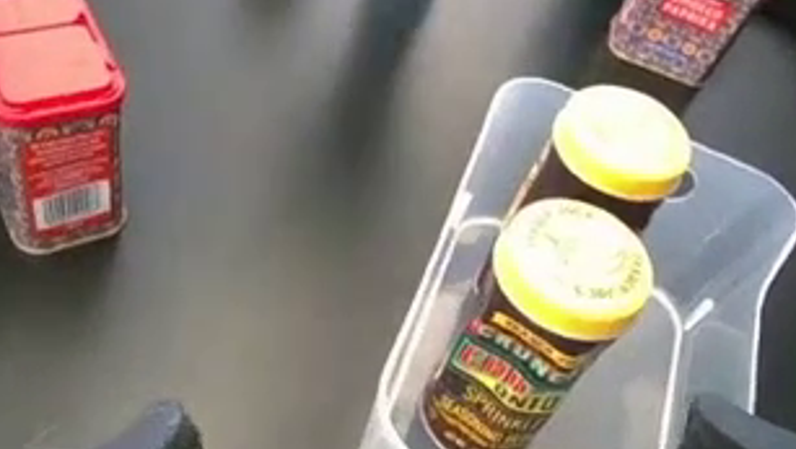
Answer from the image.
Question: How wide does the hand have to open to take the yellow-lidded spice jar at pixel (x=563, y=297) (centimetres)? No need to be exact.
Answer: About 4cm

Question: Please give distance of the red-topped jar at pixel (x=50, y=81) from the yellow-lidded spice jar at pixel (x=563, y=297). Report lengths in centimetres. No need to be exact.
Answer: About 19cm

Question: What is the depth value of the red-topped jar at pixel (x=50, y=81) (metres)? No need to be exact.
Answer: About 0.29m

